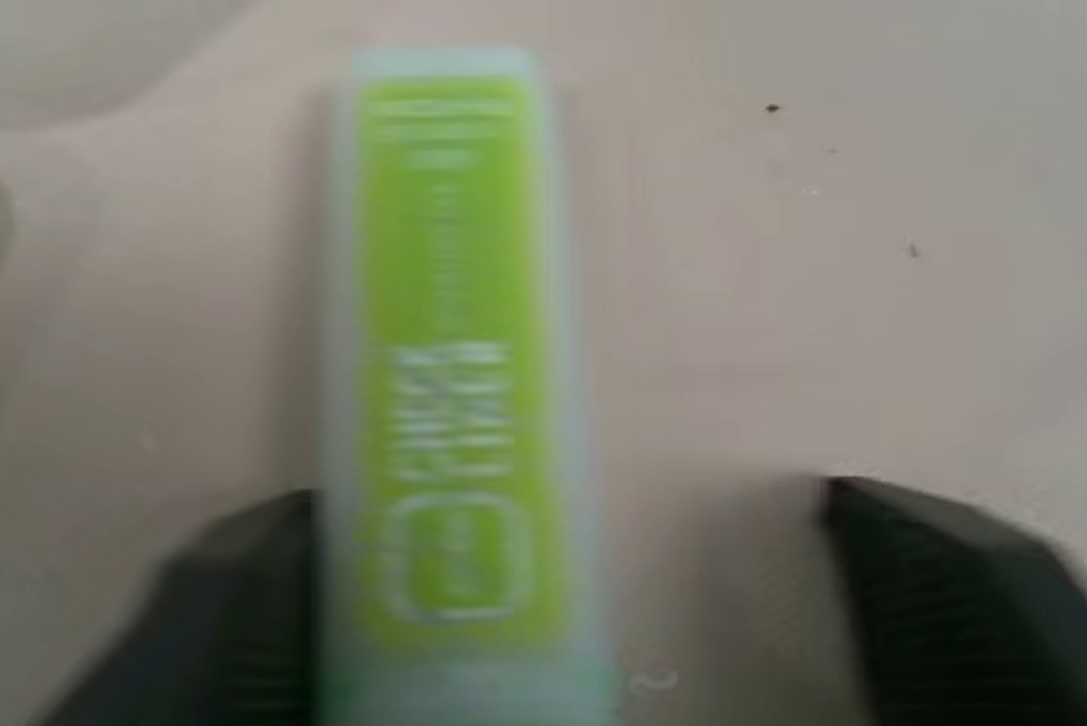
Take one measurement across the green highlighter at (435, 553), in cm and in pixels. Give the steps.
True span ≈ 2.3 cm
Edge pixels: (326, 556), (594, 549)
Apparent span = √((594 - 326)² + (556 - 549)²) = 268 px
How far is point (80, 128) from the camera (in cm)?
11.9
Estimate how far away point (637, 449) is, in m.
0.102
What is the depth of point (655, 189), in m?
0.117
